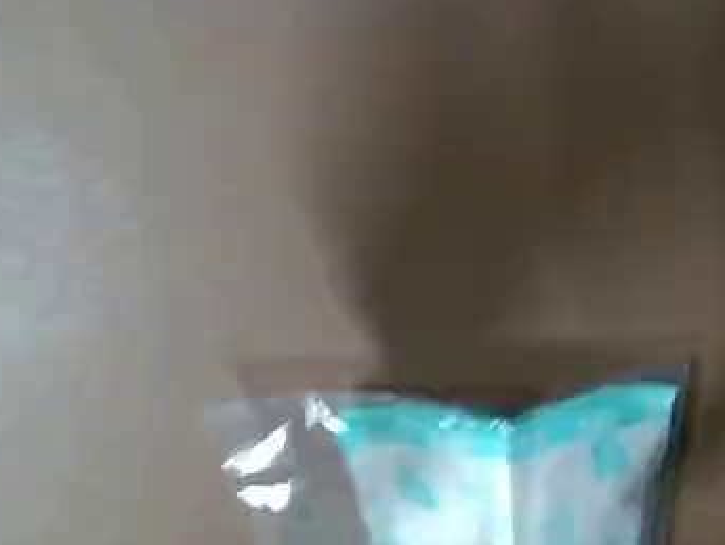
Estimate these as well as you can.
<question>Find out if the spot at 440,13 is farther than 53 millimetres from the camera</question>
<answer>yes</answer>
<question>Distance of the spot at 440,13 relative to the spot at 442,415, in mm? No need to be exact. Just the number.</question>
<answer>75</answer>
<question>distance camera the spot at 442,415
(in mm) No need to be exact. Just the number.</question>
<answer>152</answer>
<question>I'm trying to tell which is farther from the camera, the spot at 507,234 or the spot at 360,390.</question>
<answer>spot at 360,390</answer>
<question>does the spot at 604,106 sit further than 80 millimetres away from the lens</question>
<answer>yes</answer>
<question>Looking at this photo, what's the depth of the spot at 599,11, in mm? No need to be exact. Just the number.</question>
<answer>108</answer>
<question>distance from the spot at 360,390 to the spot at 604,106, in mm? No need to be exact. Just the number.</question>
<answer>67</answer>
